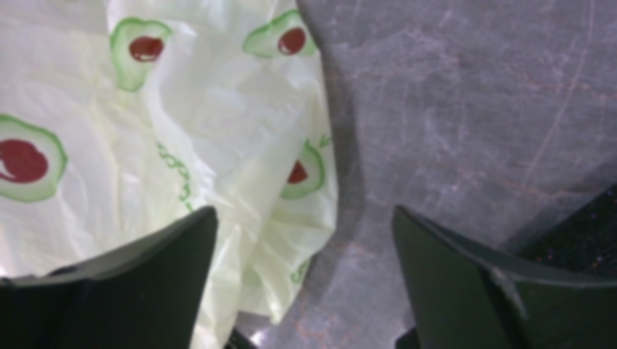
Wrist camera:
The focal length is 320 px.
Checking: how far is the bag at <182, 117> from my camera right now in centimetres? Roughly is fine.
18 centimeters
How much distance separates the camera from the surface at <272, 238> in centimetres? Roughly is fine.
20 centimeters
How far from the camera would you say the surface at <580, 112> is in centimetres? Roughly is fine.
17 centimeters
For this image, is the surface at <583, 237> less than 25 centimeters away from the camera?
yes
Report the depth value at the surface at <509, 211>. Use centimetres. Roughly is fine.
19 centimeters
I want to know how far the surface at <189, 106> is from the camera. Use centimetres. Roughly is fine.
19 centimeters
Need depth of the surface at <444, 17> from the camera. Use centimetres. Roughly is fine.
20 centimeters
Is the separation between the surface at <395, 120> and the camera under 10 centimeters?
no
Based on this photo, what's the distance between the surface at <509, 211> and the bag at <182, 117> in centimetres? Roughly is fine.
20 centimeters
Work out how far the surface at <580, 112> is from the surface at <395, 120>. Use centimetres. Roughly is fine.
10 centimeters
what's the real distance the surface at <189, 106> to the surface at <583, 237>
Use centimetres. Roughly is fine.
22 centimeters
